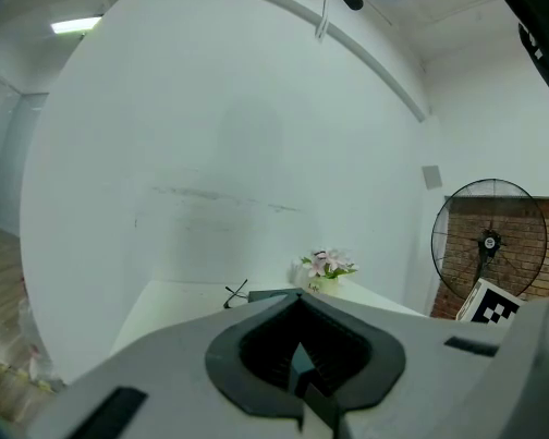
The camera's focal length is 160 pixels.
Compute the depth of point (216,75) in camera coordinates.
The camera sees point (216,75) at a depth of 47.0 cm.
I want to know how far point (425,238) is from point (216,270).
The straight-line distance between point (425,238) and point (216,270) is 163.9 cm.
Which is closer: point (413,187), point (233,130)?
Between point (413,187) and point (233,130), the lens is nearest to point (233,130).
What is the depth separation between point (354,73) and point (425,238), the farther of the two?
The front-to-back separation from point (354,73) back to point (425,238) is 40.3 cm.
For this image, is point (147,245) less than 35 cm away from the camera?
No.
